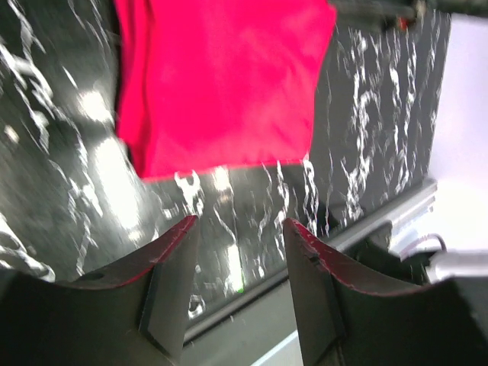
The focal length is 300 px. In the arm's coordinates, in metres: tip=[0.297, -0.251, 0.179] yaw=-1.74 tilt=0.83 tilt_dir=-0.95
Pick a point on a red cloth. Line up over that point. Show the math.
Red cloth: at (221, 72)
Where the gripper would land: (144, 167)
Gap right in the picture ≈ 0.082 m
Gap up in the picture ≈ 0.079 m
Picture right, in the arm's axes = (cos(yaw), sin(yaw)) = (cos(-1.74), sin(-1.74)) = (-0.168, -0.986)
Picture up, in the arm's axes = (-sin(yaw), cos(yaw)) = (0.986, -0.168)
Move = gap right · picture right + gap up · picture up = 0.082 · (-0.168, -0.986) + 0.079 · (0.986, -0.168) = (0.064, -0.094) m
Goal = tip + move = (0.297, -0.251) + (0.064, -0.094) = (0.361, -0.345) m
Distance to move = √(0.064² + (-0.094)²) = 0.114 m
Lined up before moving (within 0.02 m)? 0.114 ≥ 0.02, so no
